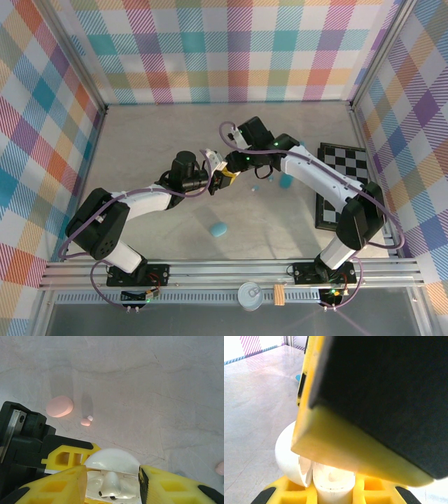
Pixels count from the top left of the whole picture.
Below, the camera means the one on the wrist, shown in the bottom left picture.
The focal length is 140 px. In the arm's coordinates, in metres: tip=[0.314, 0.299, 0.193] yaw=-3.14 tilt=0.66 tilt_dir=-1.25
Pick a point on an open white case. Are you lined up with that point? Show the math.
Open white case: at (109, 460)
Where the gripper would land, going straight down: (114, 471)
Error right in the image ≈ -0.003 m
Error up in the image ≈ 0.007 m
Image right, in the arm's axes = (cos(yaw), sin(yaw)) = (cos(-3.14), sin(-3.14)) = (-1.000, -0.002)
Image up, in the arm's axes = (-sin(yaw), cos(yaw)) = (0.002, -1.000)
Move = error right × image right + error up × image up = -0.003 × (-1.000, -0.002) + 0.007 × (0.002, -1.000) = (0.003, -0.007) m
New position = tip + move = (0.314, 0.299) + (0.003, -0.007) = (0.317, 0.292) m
Distance to move = √(0.003² + (-0.007)²) = 0.008 m
Lined up (within 0.02 m)? 0.008 < 0.02, so yes
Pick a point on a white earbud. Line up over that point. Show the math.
White earbud: at (112, 484)
Where the gripper would land, going straight down: (114, 471)
Error right in the image ≈ 0.000 m
Error up in the image ≈ -0.009 m
Image right, in the arm's axes = (cos(yaw), sin(yaw)) = (cos(-3.14), sin(-3.14)) = (-1.000, -0.002)
Image up, in the arm's axes = (-sin(yaw), cos(yaw)) = (0.002, -1.000)
Move = error right × image right + error up × image up = 0.000 × (-1.000, -0.002) + (-0.009) × (0.002, -1.000) = (0.000, 0.009) m
New position = tip + move = (0.314, 0.299) + (0.000, 0.009) = (0.314, 0.308) m
Distance to move = √(0.000² + 0.009²) = 0.009 m
Lined up before moving (within 0.02 m)? 0.009 < 0.02, so yes
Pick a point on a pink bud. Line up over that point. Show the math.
Pink bud: at (85, 422)
Where the gripper would land, going straight down: (114, 471)
Error right in the image ≈ -0.097 m
Error up in the image ≈ 0.063 m
Image right, in the arm's axes = (cos(yaw), sin(yaw)) = (cos(-3.14), sin(-3.14)) = (-1.000, -0.002)
Image up, in the arm's axes = (-sin(yaw), cos(yaw)) = (0.002, -1.000)
Move = error right × image right + error up × image up = -0.097 × (-1.000, -0.002) + 0.063 × (0.002, -1.000) = (0.097, -0.063) m
New position = tip + move = (0.314, 0.299) + (0.097, -0.063) = (0.411, 0.236) m
Distance to move = √(0.097² + (-0.063)²) = 0.116 m
Lined up before moving (within 0.02 m)? 0.116 ≥ 0.02, so no
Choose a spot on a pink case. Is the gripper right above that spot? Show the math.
Pink case: at (59, 406)
Where the gripper would land, going straight down: (114, 471)
Error right in the image ≈ -0.152 m
Error up in the image ≈ 0.099 m
Image right, in the arm's axes = (cos(yaw), sin(yaw)) = (cos(-3.14), sin(-3.14)) = (-1.000, -0.002)
Image up, in the arm's axes = (-sin(yaw), cos(yaw)) = (0.002, -1.000)
Move = error right × image right + error up × image up = -0.152 × (-1.000, -0.002) + 0.099 × (0.002, -1.000) = (0.152, -0.099) m
New position = tip + move = (0.314, 0.299) + (0.152, -0.099) = (0.466, 0.200) m
Distance to move = √(0.152² + (-0.099)²) = 0.181 m
Lined up (within 0.02 m)? 0.181 ≥ 0.02, so no
